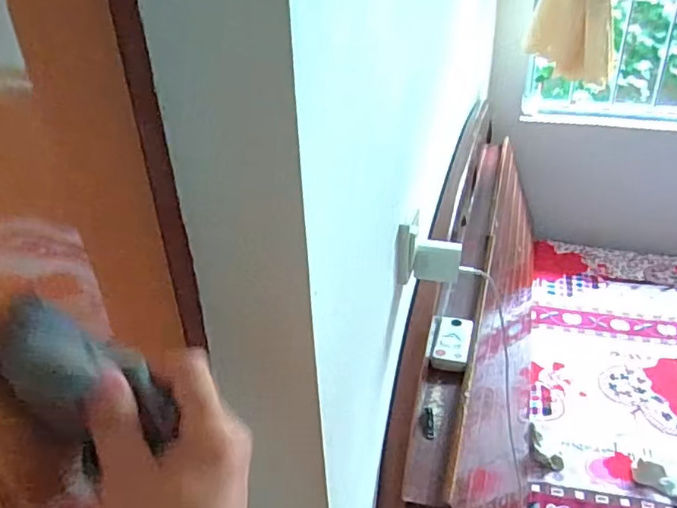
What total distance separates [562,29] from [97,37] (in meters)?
1.883

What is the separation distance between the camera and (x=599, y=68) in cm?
186.9

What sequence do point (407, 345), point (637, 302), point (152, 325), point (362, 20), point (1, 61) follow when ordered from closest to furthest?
point (1, 61)
point (152, 325)
point (362, 20)
point (407, 345)
point (637, 302)

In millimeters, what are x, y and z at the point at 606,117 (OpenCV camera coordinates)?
(1138, -567, 2392)

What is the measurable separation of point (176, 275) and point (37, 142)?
0.455ft

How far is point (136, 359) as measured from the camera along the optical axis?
0.317 metres

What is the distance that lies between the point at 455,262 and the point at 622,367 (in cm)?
106.8

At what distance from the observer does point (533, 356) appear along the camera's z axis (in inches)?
62.28

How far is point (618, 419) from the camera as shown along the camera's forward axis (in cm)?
140.7

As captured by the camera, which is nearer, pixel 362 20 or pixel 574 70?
pixel 362 20

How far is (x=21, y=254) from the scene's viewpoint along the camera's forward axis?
29.1 cm

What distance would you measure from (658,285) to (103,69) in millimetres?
2051

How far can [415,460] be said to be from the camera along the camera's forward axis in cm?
84.8

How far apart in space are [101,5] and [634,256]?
2.199 m

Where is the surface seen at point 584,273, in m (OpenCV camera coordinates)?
(0.896, 0.075, 2.018)

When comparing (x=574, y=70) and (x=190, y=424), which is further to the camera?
(x=574, y=70)

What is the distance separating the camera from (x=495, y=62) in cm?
212.6

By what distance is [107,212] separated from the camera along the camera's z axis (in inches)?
13.69

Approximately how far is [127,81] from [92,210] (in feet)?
0.255

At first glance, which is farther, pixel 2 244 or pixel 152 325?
pixel 152 325

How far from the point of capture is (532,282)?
6.335ft

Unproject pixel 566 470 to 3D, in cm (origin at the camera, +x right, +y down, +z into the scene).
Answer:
(52.5, 49.6, 124.9)

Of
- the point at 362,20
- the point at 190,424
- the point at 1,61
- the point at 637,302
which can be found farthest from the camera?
the point at 637,302
